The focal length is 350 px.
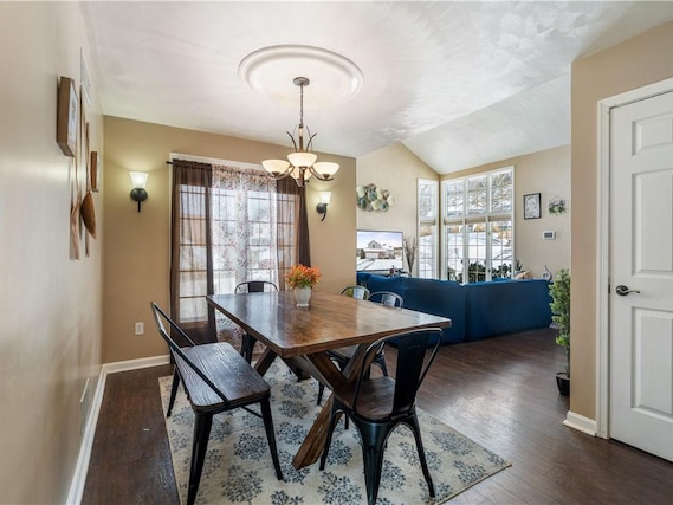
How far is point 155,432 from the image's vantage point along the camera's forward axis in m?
2.38

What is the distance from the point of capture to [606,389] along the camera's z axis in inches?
89.4

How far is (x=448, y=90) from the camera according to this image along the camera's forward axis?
294 cm

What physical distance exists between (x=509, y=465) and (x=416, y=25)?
8.69 ft

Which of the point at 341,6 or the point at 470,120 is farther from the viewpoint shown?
the point at 470,120

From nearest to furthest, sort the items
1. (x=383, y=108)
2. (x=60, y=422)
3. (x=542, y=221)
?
(x=60, y=422)
(x=383, y=108)
(x=542, y=221)

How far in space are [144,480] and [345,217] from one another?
3720 mm

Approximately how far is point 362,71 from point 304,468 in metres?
2.70

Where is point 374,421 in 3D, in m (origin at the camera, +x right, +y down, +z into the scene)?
(0.18, 0.79, 1.64)

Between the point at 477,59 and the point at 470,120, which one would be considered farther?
the point at 470,120

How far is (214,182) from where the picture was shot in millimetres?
4005

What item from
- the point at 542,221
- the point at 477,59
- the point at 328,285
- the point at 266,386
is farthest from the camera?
the point at 542,221

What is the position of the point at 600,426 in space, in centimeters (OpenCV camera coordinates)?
(175, 115, 228)

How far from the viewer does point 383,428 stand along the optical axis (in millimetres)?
1633

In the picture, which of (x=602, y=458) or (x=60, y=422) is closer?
(x=60, y=422)

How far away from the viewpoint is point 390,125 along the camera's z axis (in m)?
3.81

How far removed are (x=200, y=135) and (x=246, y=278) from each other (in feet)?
5.64

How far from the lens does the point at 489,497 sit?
1.73 m

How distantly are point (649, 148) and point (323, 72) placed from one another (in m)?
2.18

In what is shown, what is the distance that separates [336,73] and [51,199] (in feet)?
6.55

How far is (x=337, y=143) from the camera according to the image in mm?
4454

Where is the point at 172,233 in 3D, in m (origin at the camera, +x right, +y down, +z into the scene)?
(-1.76, -0.20, 3.79)

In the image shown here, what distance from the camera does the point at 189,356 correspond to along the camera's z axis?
95.6 inches
